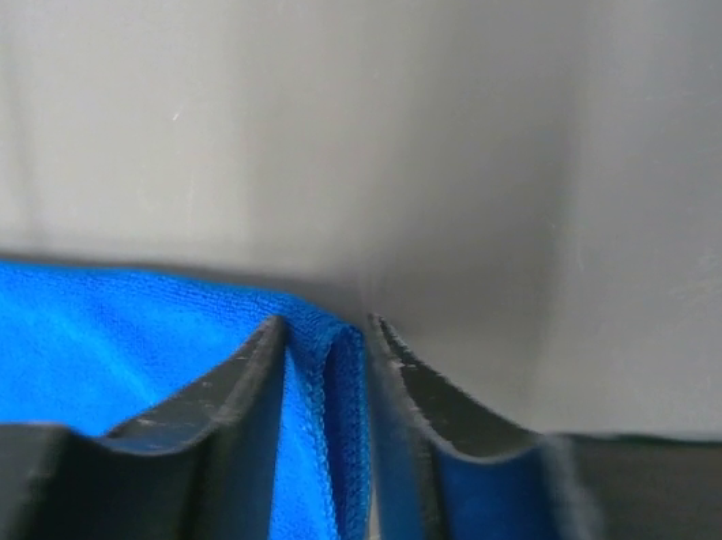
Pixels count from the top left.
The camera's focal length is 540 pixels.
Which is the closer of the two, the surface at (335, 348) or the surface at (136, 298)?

the surface at (335, 348)

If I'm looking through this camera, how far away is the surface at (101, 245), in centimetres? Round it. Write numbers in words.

nineteen centimetres

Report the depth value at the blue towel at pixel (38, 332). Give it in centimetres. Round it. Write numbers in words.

twenty centimetres

